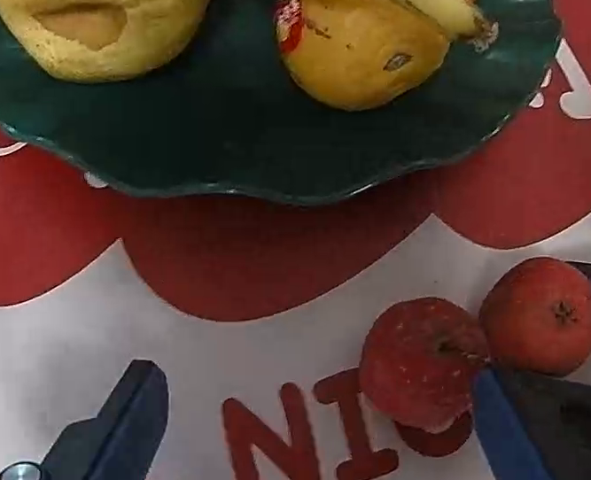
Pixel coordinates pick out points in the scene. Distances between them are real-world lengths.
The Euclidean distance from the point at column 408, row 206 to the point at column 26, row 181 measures 0.120 metres.
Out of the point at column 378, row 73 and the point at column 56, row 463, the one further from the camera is the point at column 378, row 73.
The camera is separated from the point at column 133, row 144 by 0.143 metres.
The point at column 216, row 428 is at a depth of 0.136 metres.
